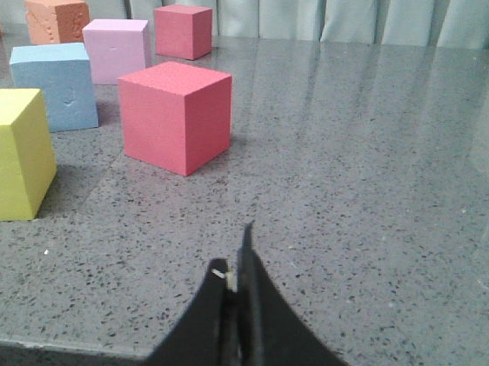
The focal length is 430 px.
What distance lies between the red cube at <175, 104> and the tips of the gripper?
19.0 cm.
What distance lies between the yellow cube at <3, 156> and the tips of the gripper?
17.8 cm.
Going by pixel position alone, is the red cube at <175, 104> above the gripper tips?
Yes.
